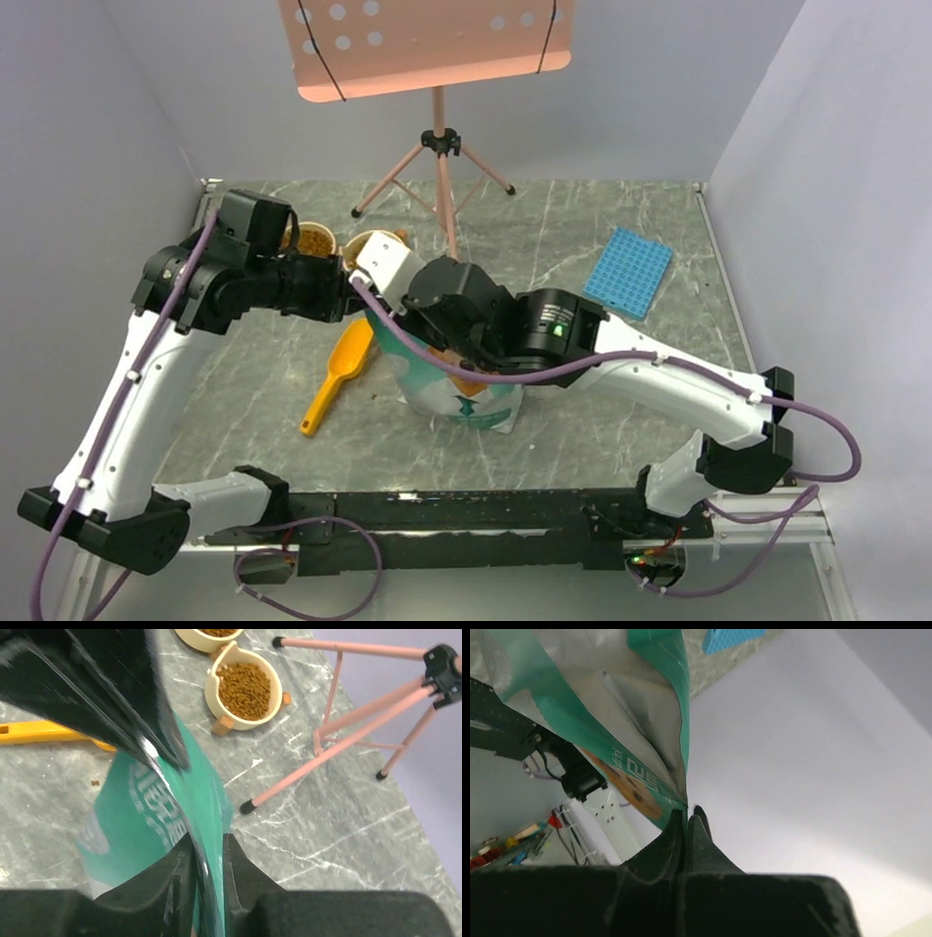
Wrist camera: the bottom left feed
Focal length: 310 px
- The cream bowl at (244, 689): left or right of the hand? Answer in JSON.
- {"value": "right"}
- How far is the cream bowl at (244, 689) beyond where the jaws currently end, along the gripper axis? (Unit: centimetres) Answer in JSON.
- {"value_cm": 38.6}
